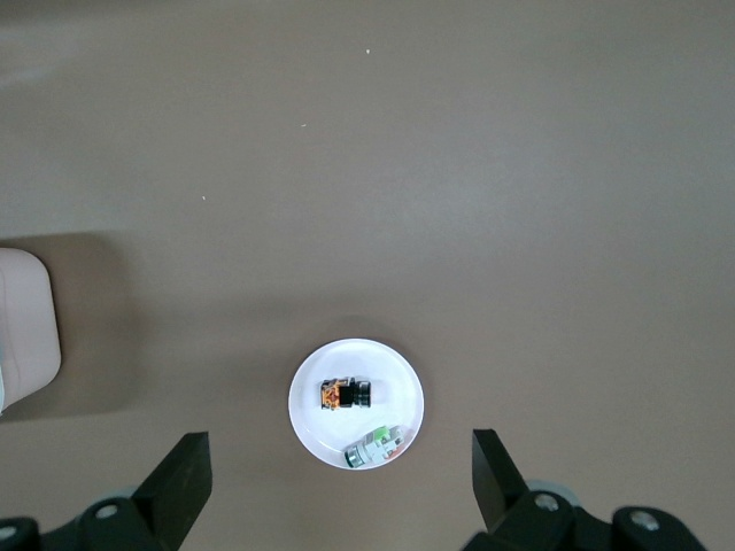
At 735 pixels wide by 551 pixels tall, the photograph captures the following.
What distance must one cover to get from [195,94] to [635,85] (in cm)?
58.4

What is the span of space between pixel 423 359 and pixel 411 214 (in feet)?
0.66

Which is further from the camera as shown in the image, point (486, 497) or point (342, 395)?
point (342, 395)

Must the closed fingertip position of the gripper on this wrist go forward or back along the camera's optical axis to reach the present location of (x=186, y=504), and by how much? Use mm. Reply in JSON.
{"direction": "back", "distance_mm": 34}

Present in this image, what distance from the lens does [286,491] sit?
633 millimetres

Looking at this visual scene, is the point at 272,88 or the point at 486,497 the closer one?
the point at 486,497

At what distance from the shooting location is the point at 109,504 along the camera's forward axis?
4.15 inches

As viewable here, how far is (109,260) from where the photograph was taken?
2.013ft

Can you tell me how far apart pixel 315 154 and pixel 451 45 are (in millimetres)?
230

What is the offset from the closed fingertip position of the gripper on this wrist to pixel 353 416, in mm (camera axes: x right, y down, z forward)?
(-13, 133, 454)

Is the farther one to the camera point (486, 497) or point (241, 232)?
point (241, 232)

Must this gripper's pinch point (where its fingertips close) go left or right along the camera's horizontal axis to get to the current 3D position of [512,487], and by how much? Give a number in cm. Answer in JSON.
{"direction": "right", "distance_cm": 4.8}

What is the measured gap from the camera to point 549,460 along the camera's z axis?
620mm

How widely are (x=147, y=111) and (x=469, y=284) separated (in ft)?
1.62

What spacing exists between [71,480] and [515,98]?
0.82 meters

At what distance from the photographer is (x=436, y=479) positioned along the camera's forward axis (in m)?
0.63

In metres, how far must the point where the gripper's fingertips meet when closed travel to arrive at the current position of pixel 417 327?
0.45

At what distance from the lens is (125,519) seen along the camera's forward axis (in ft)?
0.33

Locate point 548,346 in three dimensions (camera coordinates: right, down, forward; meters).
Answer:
(0.245, 0.094, 0.608)

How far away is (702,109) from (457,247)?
1.203ft

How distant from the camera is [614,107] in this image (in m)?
0.58

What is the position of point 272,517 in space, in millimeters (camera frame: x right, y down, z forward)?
(-140, 346, 637)

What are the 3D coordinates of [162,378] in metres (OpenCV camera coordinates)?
(-0.293, 0.143, 0.625)

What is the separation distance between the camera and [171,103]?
23.44 inches

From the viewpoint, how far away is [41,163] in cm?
60.6
